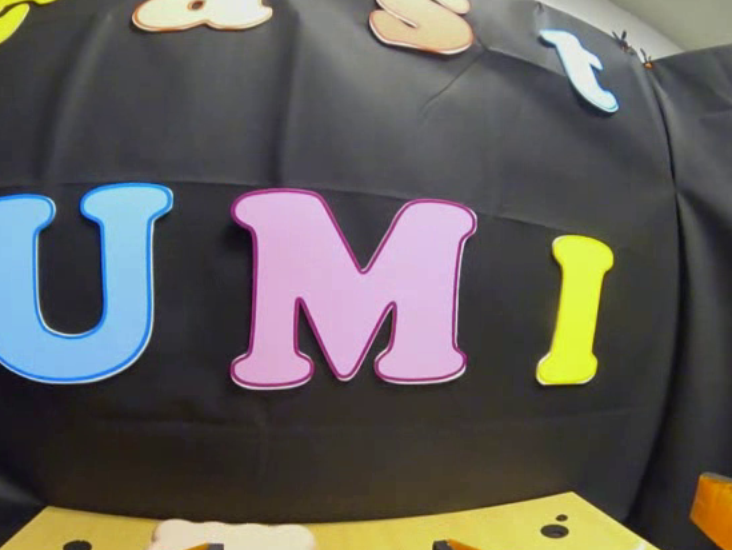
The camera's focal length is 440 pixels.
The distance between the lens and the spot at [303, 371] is 0.573 meters.
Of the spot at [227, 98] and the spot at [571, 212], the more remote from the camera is the spot at [571, 212].
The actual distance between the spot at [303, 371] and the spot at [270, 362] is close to 0.049 meters.
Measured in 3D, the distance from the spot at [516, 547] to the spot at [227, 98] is 0.917 meters.
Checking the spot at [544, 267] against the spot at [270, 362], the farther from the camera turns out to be the spot at [544, 267].
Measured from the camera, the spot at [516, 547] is 0.524 meters away.
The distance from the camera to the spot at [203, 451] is 0.551 meters.
